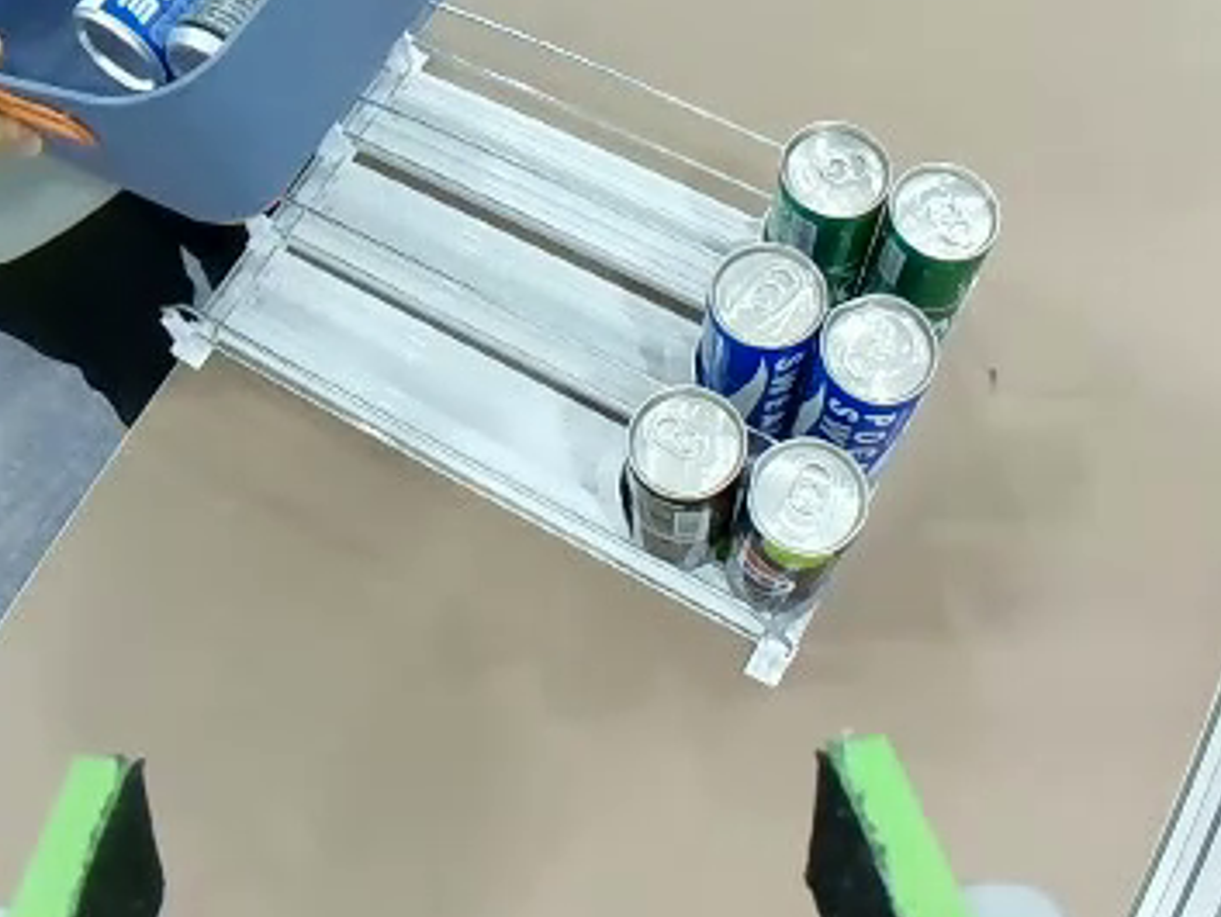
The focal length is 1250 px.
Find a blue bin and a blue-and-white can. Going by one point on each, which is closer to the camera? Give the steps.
Blue bin: at (216, 140), depth ≈ 46.8 cm
Blue-and-white can: at (769, 288), depth ≈ 52.6 cm
Compare the depths: 46.8 < 52.6
Closer to the camera: blue bin
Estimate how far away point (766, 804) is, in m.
0.574
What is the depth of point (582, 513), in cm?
63.4
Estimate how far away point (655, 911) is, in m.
0.560
